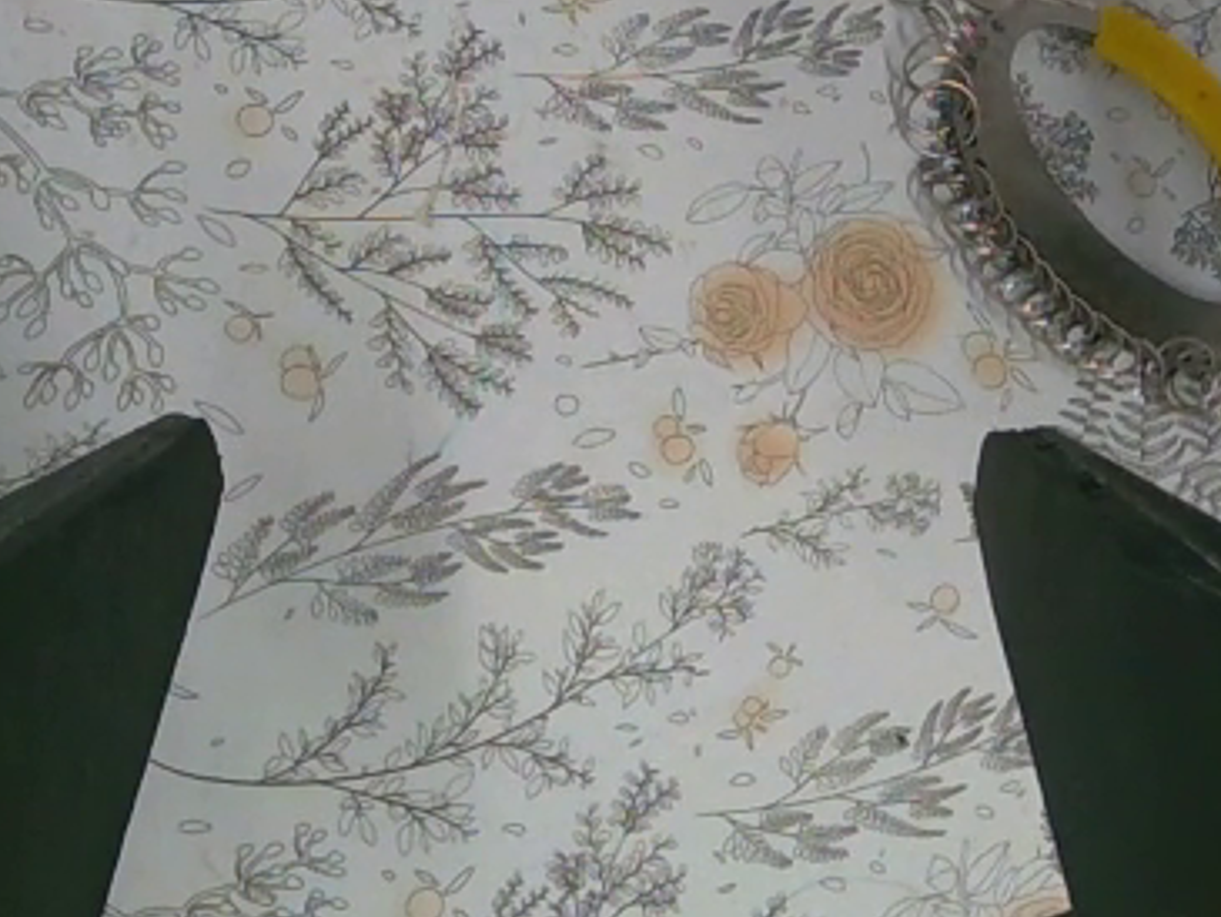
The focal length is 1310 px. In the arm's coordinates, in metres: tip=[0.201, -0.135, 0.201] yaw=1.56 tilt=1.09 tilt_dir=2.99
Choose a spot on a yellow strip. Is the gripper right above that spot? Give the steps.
Yellow strip: pixel (1132, 41)
Going straight down, the gripper lands at: (414, 505)
Error right in the picture ≈ 0.214 m
Error up in the picture ≈ 0.142 m
Picture right, in the arm's axes = (cos(yaw), sin(yaw)) = (cos(1.56), sin(1.56)) = (0.011, 1.000)
Picture up, in the arm's axes = (-sin(yaw), cos(yaw)) = (-1.000, 0.011)
Move = error right × picture right + error up × picture up = 0.214 × (0.011, 1.000) + 0.142 × (-1.000, 0.011) = (-0.140, 0.216) m
New position = tip + move = (0.201, -0.135) + (-0.140, 0.216) = (0.061, 0.081) m
Distance to move = √((-0.140)² + 0.216²) = 0.257 m
Lined up (within 0.02 m)? 0.257 ≥ 0.02, so no
